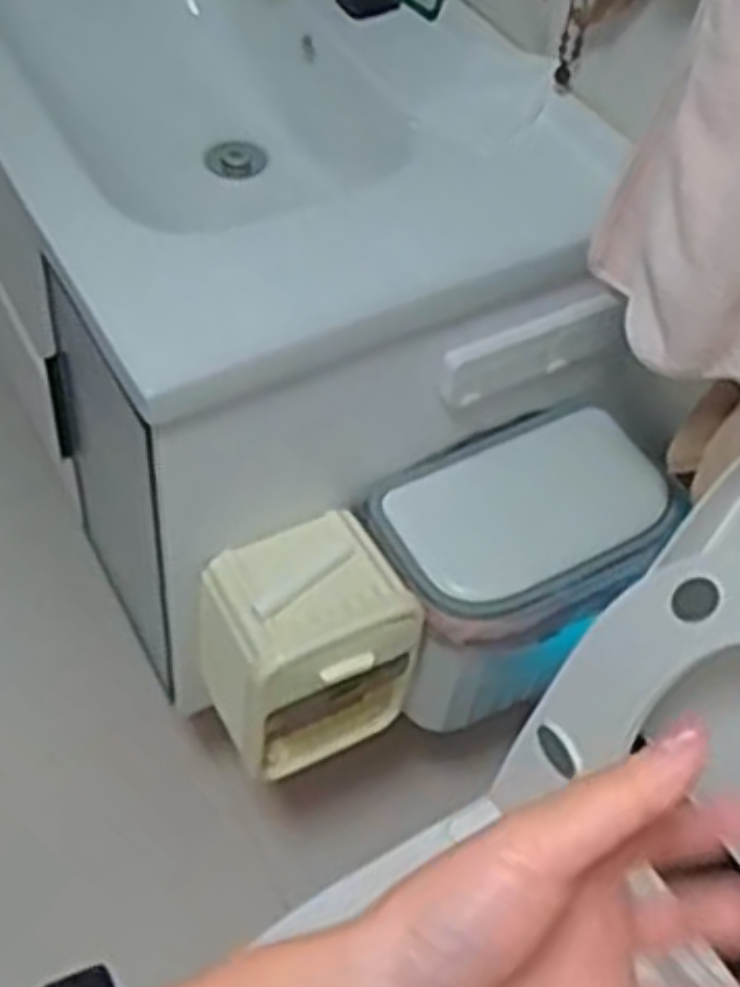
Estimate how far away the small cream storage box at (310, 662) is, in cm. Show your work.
Edges: (208, 695), (416, 597)
Actual size ≈ 20.3 cm
Size in pixels = sqrt((416 - 208)^2 + (695 - 597)^2) = 230 px
Focal length ≈ 1240 px
Depth = focal length * actual size / size in pixels = 1240 * 20.3 / 230 = 109.4 cm
